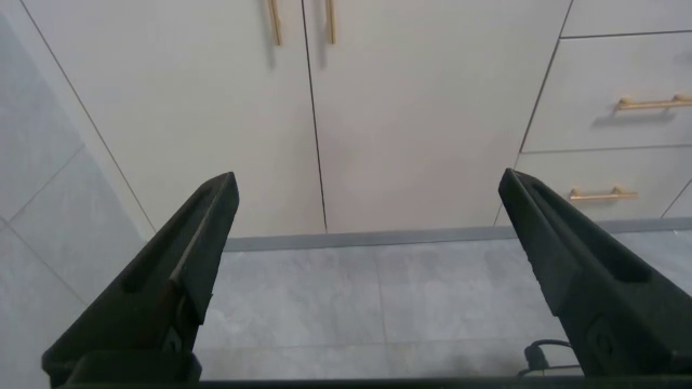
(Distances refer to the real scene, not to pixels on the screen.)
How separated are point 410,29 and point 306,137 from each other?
0.265 metres

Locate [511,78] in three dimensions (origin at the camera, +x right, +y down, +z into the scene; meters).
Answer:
(0.297, -0.214, 0.624)

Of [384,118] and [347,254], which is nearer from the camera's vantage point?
[384,118]

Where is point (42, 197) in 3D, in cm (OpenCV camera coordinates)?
(-48.4, -0.2, 55.8)

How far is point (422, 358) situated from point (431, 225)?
310 mm

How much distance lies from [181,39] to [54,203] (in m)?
0.347

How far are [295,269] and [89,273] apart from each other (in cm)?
45.7

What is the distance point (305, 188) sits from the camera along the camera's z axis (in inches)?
30.48

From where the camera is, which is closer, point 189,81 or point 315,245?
point 189,81

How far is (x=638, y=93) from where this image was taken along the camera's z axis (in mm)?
664

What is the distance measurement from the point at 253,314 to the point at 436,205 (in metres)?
0.517

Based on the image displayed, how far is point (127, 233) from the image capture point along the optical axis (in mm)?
778

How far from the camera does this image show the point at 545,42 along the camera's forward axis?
1.912ft

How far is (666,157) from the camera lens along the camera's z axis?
786mm

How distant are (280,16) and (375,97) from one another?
0.677ft

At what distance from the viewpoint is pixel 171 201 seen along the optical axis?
2.532ft

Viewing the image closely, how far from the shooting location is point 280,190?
2.532 feet

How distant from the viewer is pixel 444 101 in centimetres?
64.5

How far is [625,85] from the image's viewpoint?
650 mm

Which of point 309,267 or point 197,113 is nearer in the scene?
point 197,113

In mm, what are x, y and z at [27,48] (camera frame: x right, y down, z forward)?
(-486, -230, 535)
